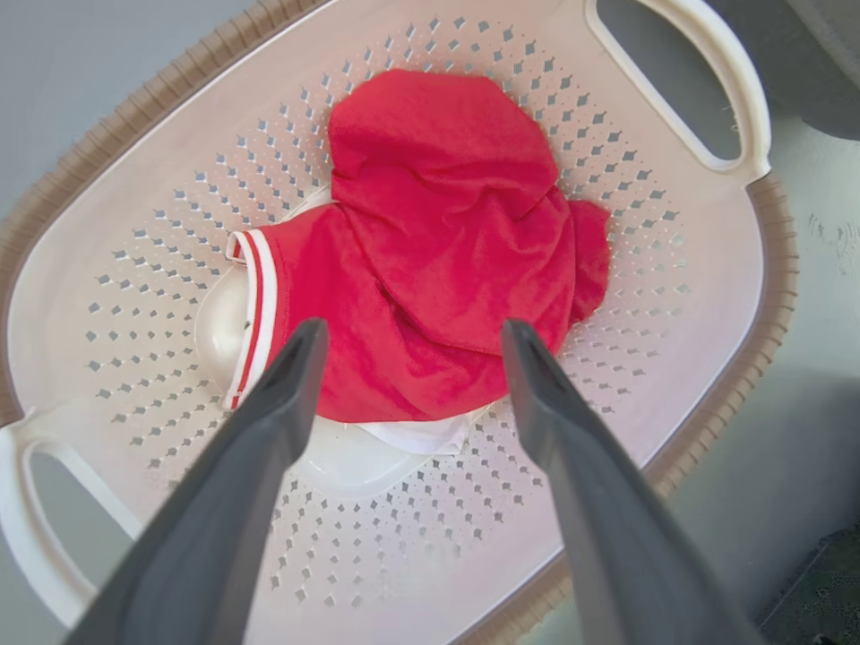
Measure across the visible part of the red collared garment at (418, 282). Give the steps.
Actual size ≈ 18.2 cm
Endpoints: (416, 70), (420, 422)
Apparent size = √((420 - 416)² + (422 - 70)²) = 352 px
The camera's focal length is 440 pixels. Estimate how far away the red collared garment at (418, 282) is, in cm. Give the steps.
Depth = focal length · actual size / apparent size = 440 · 18.2 / 352 = 22.8 cm
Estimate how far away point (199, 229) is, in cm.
22.1
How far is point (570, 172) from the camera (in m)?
0.246
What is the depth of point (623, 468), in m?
0.068
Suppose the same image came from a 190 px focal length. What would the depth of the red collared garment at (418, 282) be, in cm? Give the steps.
Depth = focal length · actual size / apparent size = 190 · 18.2 / 352 = 9.8 cm
